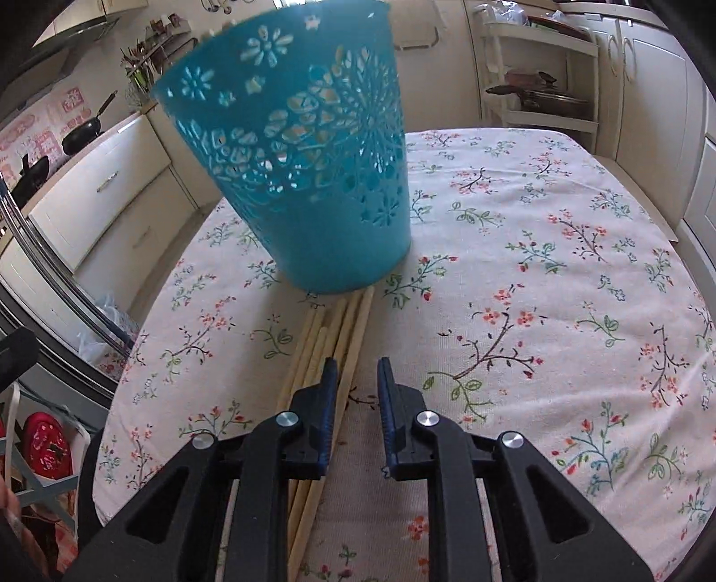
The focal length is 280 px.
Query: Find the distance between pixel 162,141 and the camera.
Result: around 0.942m
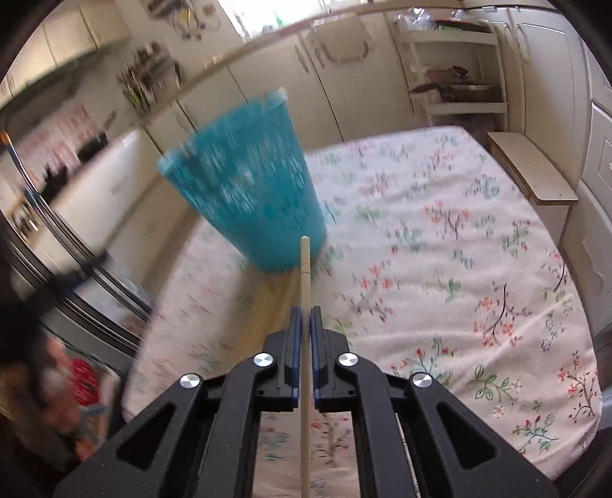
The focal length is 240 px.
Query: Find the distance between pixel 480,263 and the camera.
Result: around 0.162m
